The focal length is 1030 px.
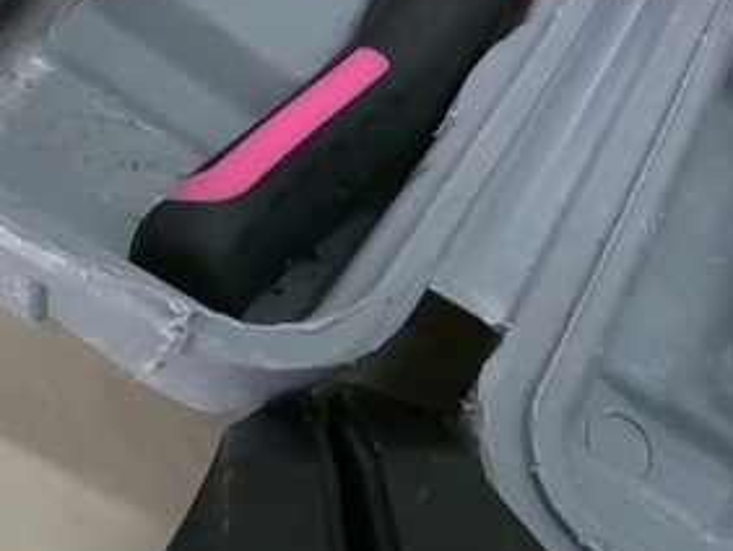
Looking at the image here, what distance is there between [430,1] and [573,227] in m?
0.030

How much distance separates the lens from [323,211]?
0.318 ft

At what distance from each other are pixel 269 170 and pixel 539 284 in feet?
0.088

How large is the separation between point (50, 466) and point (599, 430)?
53mm

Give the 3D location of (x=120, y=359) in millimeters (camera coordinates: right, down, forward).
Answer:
(-22, 8, 89)

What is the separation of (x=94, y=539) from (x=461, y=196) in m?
0.047

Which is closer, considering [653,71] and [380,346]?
[380,346]

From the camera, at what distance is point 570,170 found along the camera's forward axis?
0.342ft

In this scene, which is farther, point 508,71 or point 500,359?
point 508,71

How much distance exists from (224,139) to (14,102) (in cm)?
2.2

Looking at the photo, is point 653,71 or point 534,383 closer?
point 534,383

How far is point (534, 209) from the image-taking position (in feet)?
0.329

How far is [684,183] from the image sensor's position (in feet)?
0.386

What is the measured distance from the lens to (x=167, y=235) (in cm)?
8.9

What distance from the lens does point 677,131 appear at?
0.370ft

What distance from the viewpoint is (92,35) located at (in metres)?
0.106

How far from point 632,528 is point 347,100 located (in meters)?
0.047

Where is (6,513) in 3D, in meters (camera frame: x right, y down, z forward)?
(-0.034, 0.022, 0.091)

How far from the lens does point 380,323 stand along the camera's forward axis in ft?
0.292

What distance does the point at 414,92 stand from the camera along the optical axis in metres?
0.105

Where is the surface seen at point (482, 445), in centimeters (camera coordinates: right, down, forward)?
(0.9, 1.4, 8.3)
